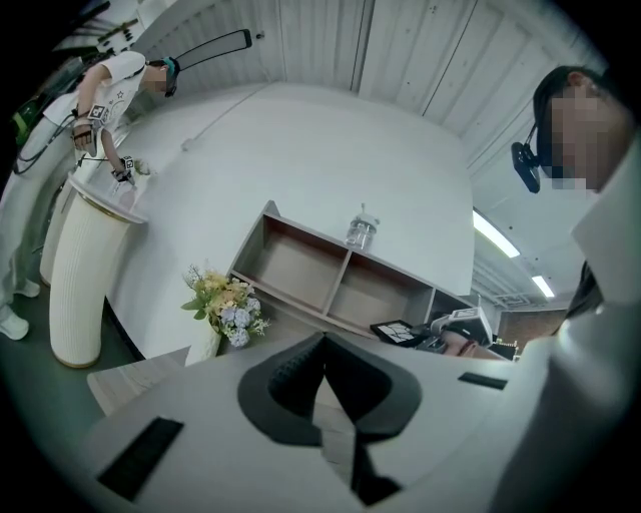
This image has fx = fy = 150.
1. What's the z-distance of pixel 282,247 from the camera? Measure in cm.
~57.5 cm.
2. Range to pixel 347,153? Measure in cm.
~71.8 cm.
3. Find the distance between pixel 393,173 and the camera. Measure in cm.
~69.7 cm.
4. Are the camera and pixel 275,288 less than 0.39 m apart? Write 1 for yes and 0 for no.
0
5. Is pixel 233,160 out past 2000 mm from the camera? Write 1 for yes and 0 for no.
0
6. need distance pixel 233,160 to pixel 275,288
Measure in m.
~0.749 m.
